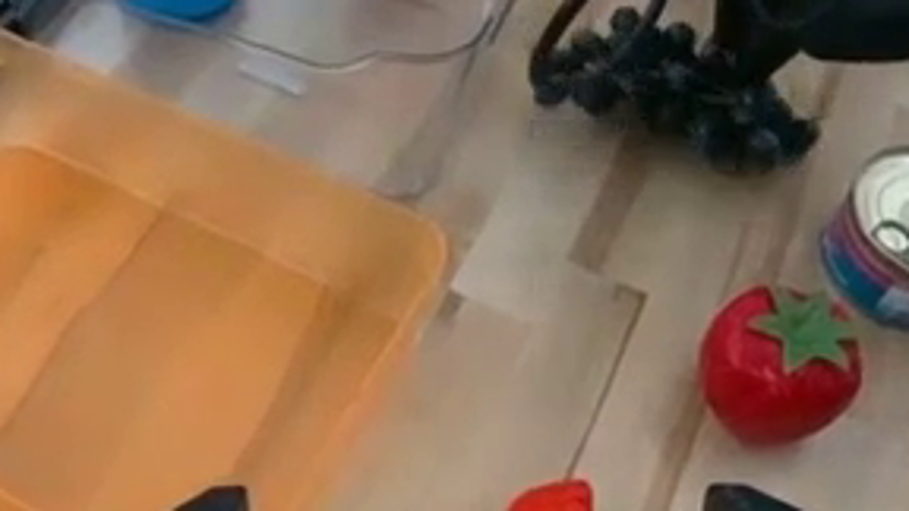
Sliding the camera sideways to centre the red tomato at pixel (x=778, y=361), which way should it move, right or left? Right
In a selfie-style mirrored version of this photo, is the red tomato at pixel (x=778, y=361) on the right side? No
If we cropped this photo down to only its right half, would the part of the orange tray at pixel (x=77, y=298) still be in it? No
